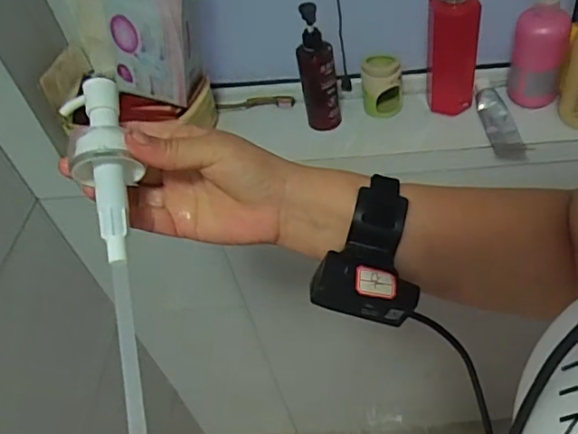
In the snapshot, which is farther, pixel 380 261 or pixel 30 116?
pixel 30 116

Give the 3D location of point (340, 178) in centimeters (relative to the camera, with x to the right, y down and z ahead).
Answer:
(3.8, -2.8, 38.1)

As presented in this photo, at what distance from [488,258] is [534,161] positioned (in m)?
0.43

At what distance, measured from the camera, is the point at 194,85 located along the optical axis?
2.551 ft

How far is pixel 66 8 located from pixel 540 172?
2.316ft

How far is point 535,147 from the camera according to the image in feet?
2.30

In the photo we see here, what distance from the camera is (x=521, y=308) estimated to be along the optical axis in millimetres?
358

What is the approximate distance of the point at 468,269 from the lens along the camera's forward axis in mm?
359

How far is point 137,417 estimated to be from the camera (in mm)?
302

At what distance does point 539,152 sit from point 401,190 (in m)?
0.43

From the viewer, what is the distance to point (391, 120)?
0.79m

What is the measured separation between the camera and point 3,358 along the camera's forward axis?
732 millimetres

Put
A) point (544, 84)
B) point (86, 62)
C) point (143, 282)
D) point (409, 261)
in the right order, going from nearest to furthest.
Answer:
point (409, 261) < point (544, 84) < point (86, 62) < point (143, 282)

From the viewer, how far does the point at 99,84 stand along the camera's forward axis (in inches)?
14.97

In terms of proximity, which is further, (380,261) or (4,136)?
(4,136)

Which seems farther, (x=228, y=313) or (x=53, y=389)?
(x=228, y=313)

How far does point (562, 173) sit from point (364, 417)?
0.88 m

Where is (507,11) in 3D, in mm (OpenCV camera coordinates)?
(362, -339, 838)

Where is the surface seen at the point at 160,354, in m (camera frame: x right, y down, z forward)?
(-0.246, 0.274, 1.123)

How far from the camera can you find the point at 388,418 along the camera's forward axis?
4.446ft

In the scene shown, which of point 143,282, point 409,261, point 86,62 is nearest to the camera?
point 409,261

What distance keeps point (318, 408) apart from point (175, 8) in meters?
0.99

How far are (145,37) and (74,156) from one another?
0.39 metres
